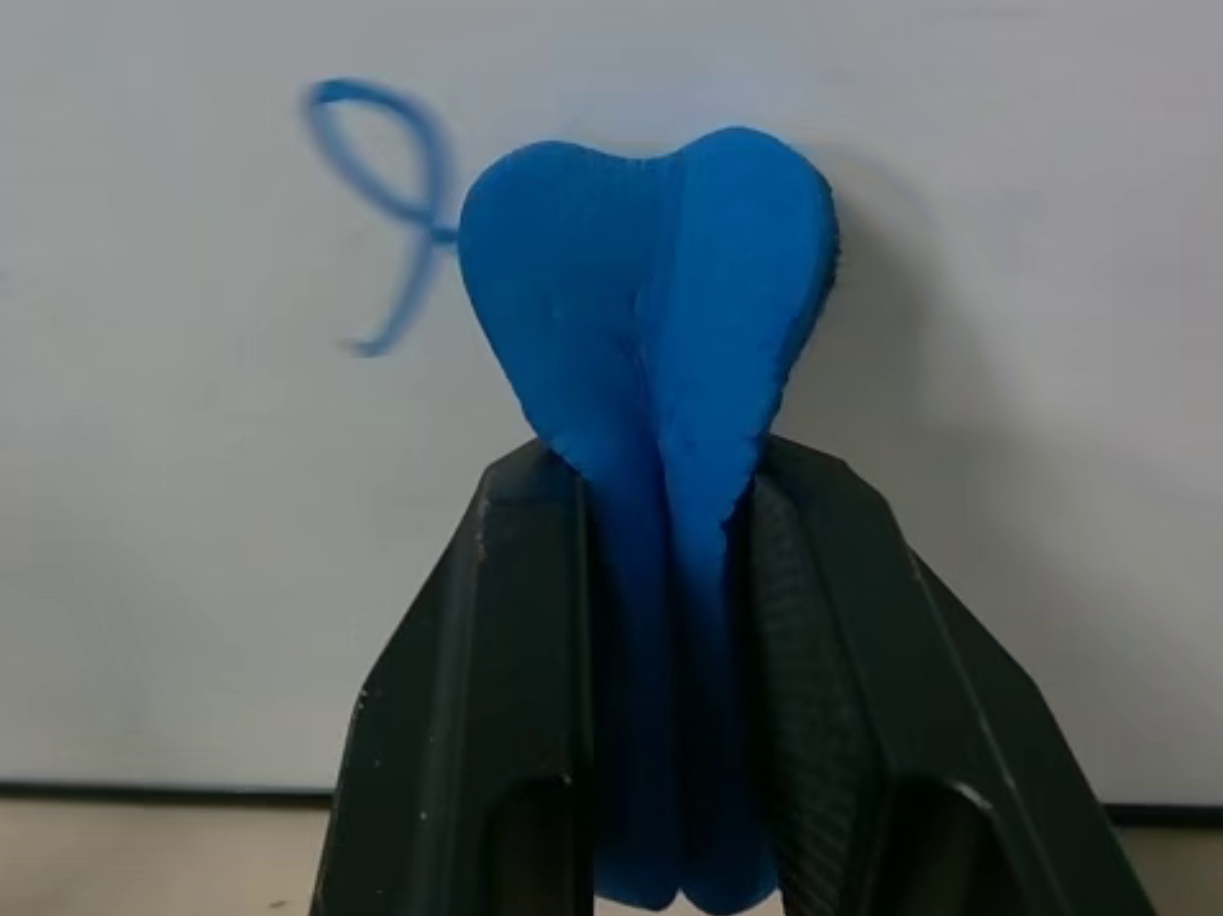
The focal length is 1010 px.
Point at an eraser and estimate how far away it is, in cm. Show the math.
Location: (653, 298)
Endpoints: (648, 159), (648, 909)
Size in the image = 909 − 159 = 750 px
Real size ≈ 6.3 cm
Distance = focal length × real size ÷ size in the image = 1010 × 6.3 ÷ 750 = 8.5 cm
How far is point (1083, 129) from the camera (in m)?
0.093
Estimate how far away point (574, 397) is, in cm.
8.7
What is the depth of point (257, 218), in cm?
10.9
